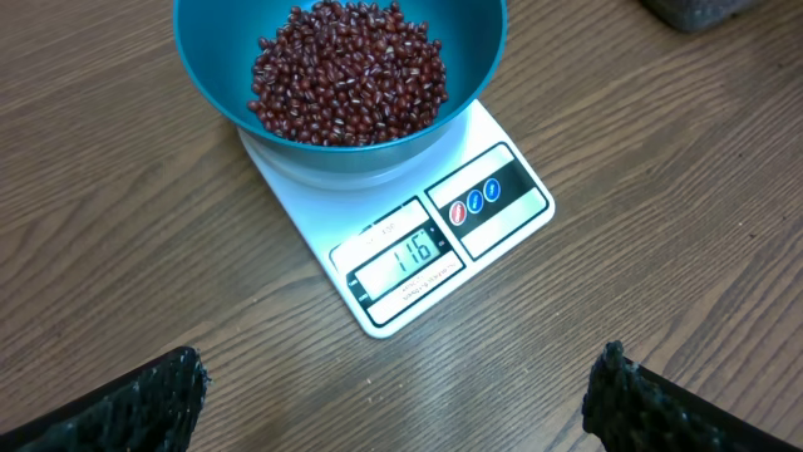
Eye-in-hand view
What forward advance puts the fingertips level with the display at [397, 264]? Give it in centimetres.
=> The display at [397, 264]: 14.6 centimetres.
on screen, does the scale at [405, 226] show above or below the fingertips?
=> In the image, the scale at [405, 226] is above the fingertips.
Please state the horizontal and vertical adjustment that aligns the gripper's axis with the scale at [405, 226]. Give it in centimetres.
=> The sideways and vertical offset from the gripper's axis to the scale at [405, 226] is 0.2 centimetres to the right and 4.0 centimetres down.
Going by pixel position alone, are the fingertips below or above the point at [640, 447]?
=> The fingertips appear above the point at [640, 447] in the picture.
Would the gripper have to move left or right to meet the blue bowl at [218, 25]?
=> Left, that's it.
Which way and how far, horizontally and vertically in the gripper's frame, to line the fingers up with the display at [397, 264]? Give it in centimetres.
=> The gripper should go 0.3 centimetres to the left and 5.9 centimetres down.
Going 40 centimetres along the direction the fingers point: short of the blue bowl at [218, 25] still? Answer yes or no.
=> no
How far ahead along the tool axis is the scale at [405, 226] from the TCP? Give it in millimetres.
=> Roughly 161 millimetres.
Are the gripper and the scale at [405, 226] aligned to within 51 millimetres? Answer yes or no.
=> yes
